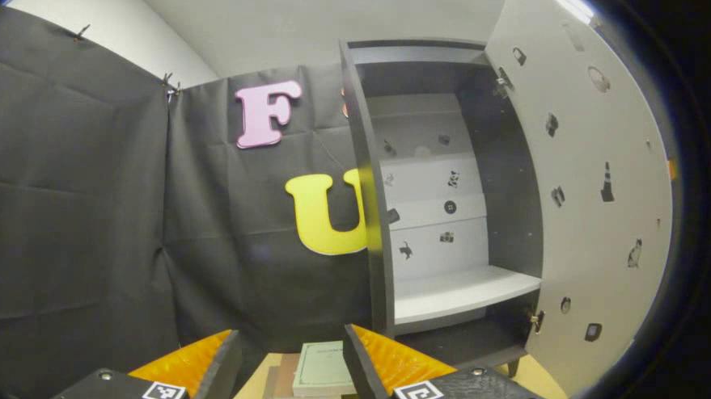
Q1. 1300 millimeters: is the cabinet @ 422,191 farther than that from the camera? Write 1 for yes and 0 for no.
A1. 0

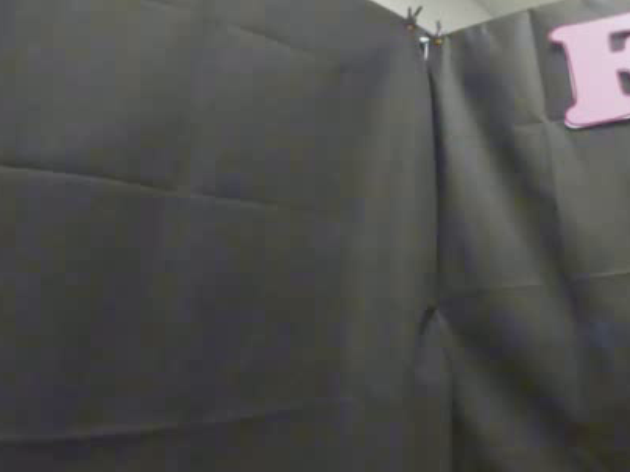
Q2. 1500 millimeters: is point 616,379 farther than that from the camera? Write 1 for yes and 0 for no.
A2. 0

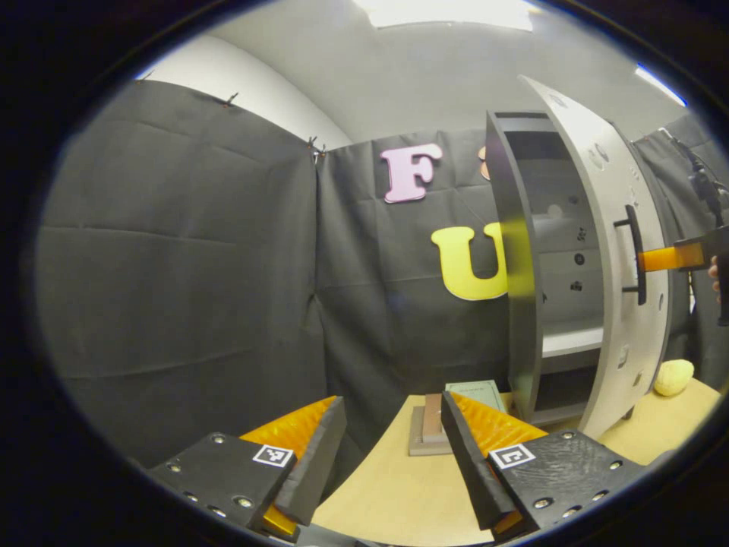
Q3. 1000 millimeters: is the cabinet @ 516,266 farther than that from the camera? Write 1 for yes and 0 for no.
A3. 0

